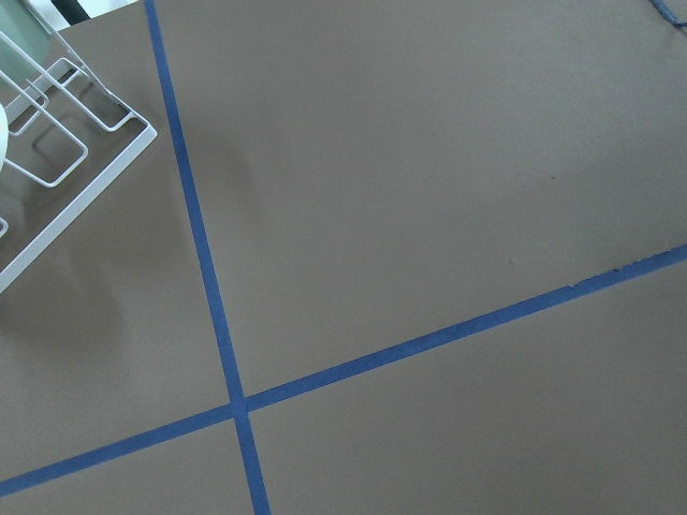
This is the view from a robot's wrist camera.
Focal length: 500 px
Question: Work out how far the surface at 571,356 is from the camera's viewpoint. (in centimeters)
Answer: 31.4 centimeters.

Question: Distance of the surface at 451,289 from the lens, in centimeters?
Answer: 34.0 centimeters.

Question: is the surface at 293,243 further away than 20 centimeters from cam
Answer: Yes.

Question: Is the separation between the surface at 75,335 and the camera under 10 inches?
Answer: No.

